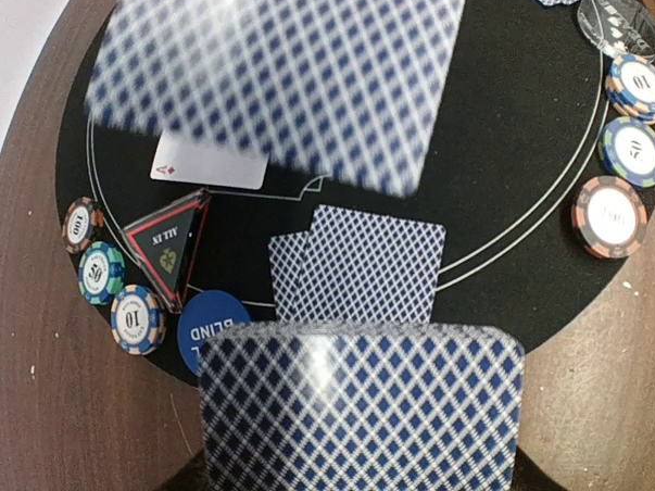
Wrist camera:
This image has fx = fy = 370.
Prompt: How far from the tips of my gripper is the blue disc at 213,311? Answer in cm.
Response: roughly 11.3 centimetres

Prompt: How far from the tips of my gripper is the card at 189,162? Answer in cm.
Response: roughly 17.9 centimetres

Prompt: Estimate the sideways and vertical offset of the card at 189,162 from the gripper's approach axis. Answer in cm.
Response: 10.3 centimetres to the left, 4.7 centimetres up

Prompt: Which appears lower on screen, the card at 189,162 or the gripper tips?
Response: the gripper tips

